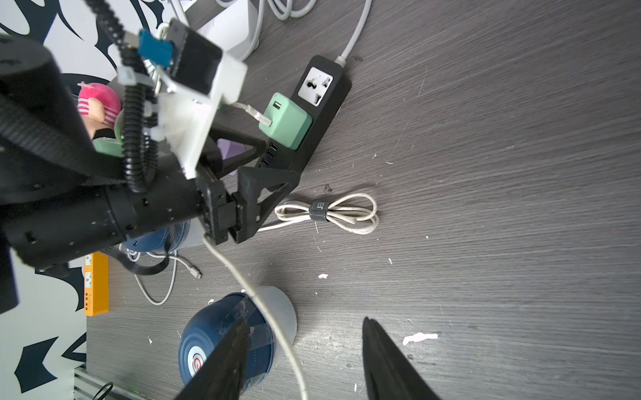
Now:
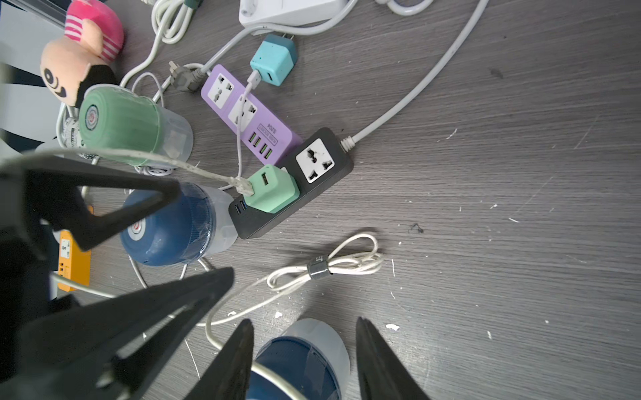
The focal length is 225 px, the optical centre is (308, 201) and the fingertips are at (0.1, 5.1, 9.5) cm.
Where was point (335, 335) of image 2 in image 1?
[282, 295]
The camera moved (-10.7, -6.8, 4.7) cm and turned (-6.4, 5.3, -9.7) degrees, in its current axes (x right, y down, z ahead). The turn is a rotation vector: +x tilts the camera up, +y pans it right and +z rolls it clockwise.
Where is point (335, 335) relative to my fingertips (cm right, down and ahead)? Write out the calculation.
In image 1: (282, 295)
Lens distortion: small
With the camera's turn undone = (282, 295) rotated by (6.4, -5.3, 9.7) degrees = (249, 261)
Shift in x = 249 - 335 = -86 px
Pixels from centre = 249 - 308 = -59 px
Depth = (focal length · move right - pixels from centre · move ahead) / shift = (225 · (-10.7) - (-59) · 4.7) / (-86) = (-2407.5 - (-277.3)) / (-86) = -2130.2 / (-86) = 24.8 cm
Right of the camera ≈ 3.0 cm
Down from the camera ≈ 13.8 cm
From the fingertips = (right, down, depth) - fingertips = (3.0, 13.8, 24.8) - (0.1, 5.1, 9.5) = (2.9, 8.7, 15.3) cm
If I closed now, would that point be between the fingertips? no
